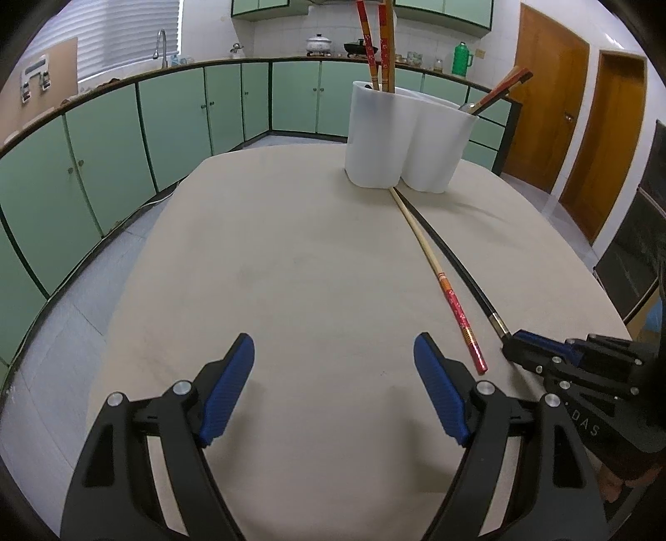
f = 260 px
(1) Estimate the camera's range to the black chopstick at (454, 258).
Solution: Approx. 206 mm
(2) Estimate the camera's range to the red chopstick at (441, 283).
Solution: Approx. 185 mm
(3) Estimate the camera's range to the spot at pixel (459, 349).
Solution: Approx. 148 mm
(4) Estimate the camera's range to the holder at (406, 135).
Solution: Approx. 241 mm
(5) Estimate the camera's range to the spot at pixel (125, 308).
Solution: Approx. 147 mm
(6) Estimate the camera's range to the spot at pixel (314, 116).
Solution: Approx. 1905 mm
